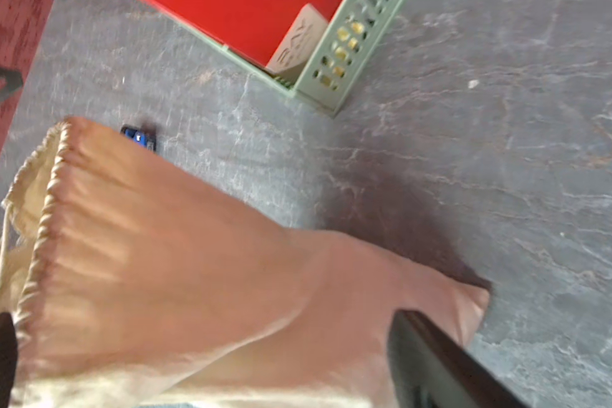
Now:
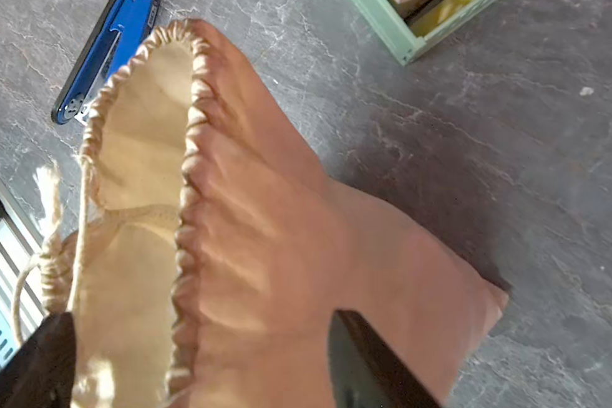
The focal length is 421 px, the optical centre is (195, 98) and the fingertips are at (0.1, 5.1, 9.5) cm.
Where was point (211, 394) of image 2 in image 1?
[68, 301]
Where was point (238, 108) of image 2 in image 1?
[101, 152]
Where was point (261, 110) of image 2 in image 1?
[138, 162]
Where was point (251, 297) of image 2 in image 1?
[108, 262]
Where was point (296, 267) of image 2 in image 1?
[163, 252]
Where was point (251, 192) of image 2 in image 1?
[116, 205]
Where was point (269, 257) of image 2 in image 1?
[132, 242]
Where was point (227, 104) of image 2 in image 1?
[89, 150]
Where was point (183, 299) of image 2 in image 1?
[40, 250]
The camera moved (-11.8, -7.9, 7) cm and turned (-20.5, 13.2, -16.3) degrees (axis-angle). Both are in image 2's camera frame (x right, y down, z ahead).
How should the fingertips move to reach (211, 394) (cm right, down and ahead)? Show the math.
In image 1: (68, 301)
Lens distortion: small
Corrected for the turn = (68, 301) rotated by (20.5, -13.2, 16.3) degrees = (-64, 93)
Parallax in y = 93 − 394 = -301 px
Pixels from centre = 93 − 98 = -5 px
Depth = (focal length × move down − pixels from centre × move ahead) / parallax = (421 × (-7.9) − (-5) × 7) / (-301) = (-3325.9 − (-35)) / (-301) = -3290.9 / (-301) = 10.9 cm
Right of the camera ≈ 0.4 cm
Down from the camera ≈ 7.1 cm
Offset = (right, down, depth) − fingertips = (0.4, 7.1, 10.9) − (0.1, 5.1, 9.5) = (0.3, 2.0, 1.4) cm
Between the fingers? no
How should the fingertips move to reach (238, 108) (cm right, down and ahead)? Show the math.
In image 1: (101, 152)
Lens distortion: small
Corrected for the turn = (101, 152) rotated by (20.5, -13.2, 16.3) degrees = (-3, -49)
Parallax in x = -3 − 238 = -241 px
Pixels from centre = -3 − 195 = -198 px
Depth = (focal length × move right − pixels from centre × move ahead) / parallax = (421 × (-11.8) − (-198) × 7) / (-241) = (-4967.8 − (-1386)) / (-241) = -3581.8 / (-241) = 14.9 cm
Right of the camera = (x − centre x) × depth / focal length = (238 − 195) × 14.9 / 421 = 1.5 cm
Down from the camera = (y − centre y) × depth / focal length = (108 − 98) × 14.9 / 421 = 0.4 cm
Offset = (right, down, depth) − fingertips = (1.5, 0.4, 14.9) − (0.1, 5.1, 9.5) = (1.4, -4.7, 5.4) cm
Between the fingers? no
